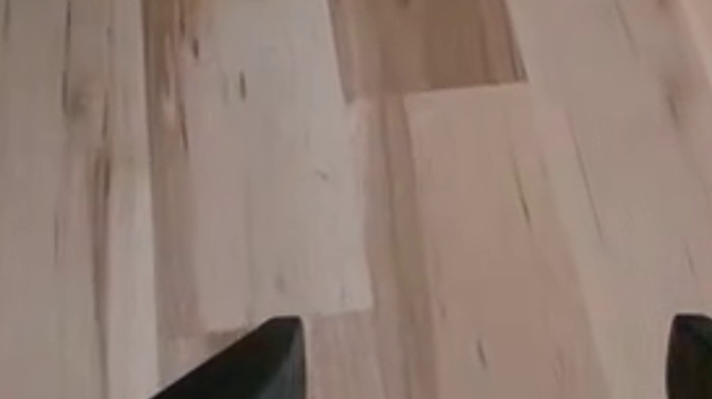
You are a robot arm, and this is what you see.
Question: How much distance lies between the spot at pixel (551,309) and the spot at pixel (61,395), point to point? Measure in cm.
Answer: Close to 10.0 cm.

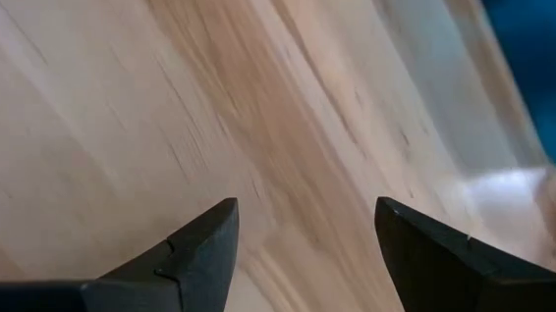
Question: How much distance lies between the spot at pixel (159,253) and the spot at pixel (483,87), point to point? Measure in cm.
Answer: Close to 19.1 cm.

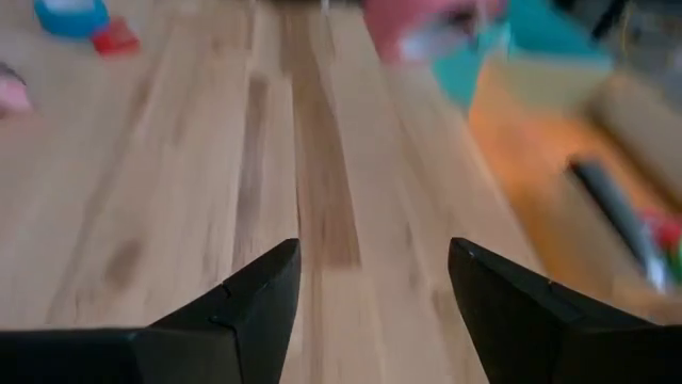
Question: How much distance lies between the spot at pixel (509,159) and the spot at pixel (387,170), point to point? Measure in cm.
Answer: Close to 13.6 cm.

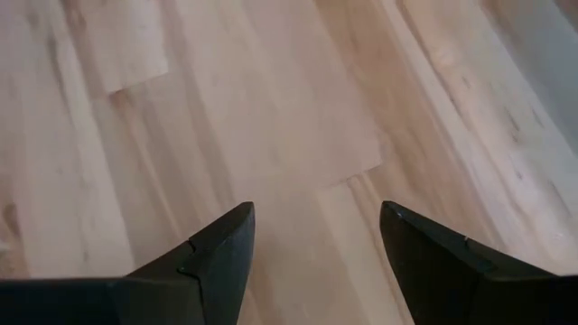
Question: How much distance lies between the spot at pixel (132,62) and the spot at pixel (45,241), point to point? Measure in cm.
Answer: Close to 9.7 cm.

